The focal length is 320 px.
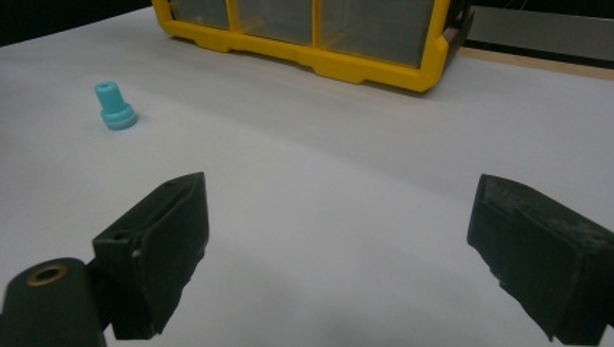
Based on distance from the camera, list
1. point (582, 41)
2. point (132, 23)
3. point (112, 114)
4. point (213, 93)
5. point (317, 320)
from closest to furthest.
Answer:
point (317, 320) < point (112, 114) < point (213, 93) < point (132, 23) < point (582, 41)

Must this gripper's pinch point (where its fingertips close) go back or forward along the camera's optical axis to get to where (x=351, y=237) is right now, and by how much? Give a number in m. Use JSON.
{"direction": "forward", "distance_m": 0.074}

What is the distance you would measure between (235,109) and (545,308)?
10.94 inches

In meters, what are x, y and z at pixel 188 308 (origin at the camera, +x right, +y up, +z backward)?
(-0.058, -0.068, -0.157)

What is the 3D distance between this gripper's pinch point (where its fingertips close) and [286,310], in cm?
7.5

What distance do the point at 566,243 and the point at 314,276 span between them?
0.123 meters

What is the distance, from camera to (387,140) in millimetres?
258

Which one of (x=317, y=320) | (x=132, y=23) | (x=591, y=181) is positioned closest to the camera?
(x=317, y=320)

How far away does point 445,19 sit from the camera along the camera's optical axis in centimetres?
26.8

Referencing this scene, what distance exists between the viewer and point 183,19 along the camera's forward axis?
1.430 feet

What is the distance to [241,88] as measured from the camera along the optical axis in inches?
13.14

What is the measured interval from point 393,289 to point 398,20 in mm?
238

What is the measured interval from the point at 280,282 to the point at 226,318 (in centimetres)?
3.1

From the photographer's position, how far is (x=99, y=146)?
0.855ft

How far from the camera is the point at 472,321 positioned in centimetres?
14.8

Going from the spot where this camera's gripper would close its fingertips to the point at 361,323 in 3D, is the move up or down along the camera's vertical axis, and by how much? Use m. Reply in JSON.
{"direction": "down", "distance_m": 0.063}

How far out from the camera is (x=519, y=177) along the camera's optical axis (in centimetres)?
22.1

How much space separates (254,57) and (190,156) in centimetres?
20.3

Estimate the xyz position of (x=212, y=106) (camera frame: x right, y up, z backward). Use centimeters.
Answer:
(-9.1, 6.7, -30.7)

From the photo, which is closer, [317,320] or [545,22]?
[317,320]

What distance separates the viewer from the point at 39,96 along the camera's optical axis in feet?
1.093

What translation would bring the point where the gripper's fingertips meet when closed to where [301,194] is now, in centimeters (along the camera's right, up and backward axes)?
(-1.2, -0.6, -10.2)

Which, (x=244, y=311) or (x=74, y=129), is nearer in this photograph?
(x=244, y=311)

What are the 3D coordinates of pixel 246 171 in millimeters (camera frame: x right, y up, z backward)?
(-44, 2, -234)

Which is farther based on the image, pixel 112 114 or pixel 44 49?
pixel 44 49

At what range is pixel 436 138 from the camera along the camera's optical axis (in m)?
0.258

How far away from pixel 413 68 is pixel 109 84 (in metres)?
0.272
